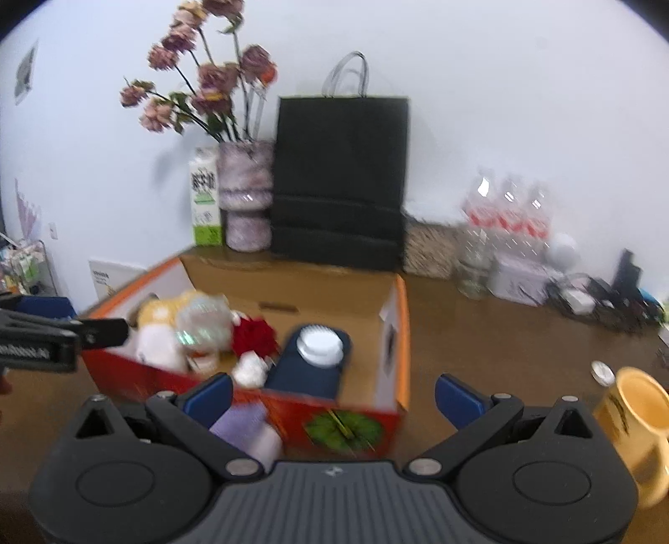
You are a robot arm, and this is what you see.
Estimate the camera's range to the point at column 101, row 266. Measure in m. Close to 1.012m.
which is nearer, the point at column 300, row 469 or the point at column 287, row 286 Looks like the point at column 300, row 469.
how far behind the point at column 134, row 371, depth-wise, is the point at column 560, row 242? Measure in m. I'd say 0.268m.
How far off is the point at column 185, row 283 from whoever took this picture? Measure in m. It's about 0.435m away.
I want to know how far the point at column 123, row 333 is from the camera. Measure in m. Approximately 0.170m.
